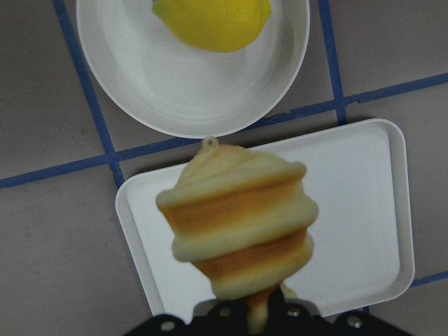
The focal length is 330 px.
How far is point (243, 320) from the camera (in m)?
0.109
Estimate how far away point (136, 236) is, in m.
0.353
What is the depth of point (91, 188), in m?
0.339
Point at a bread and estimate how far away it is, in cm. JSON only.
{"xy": [239, 211], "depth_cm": 10.8}
